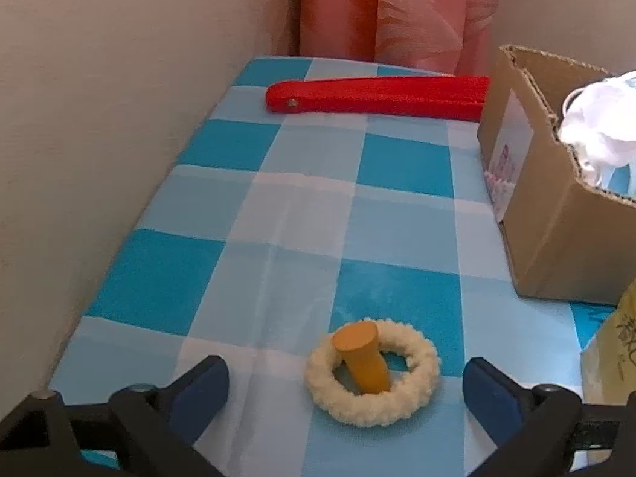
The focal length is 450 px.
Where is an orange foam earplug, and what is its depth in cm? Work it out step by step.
Pixel: (357, 340)
Edge pixels: (351, 323), (370, 393)
Size in the image = √((370 - 351)² + (393 - 323)²) = 73 px
Actual size ≈ 2.6 cm
Distance from the camera = focal length · actual size / size in the image = 450 · 2.6 / 73 = 16.0 cm
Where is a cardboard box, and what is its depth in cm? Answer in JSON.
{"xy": [579, 242], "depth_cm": 16.5}
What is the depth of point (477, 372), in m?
0.132
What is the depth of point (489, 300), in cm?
19.7
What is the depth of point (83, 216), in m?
0.171
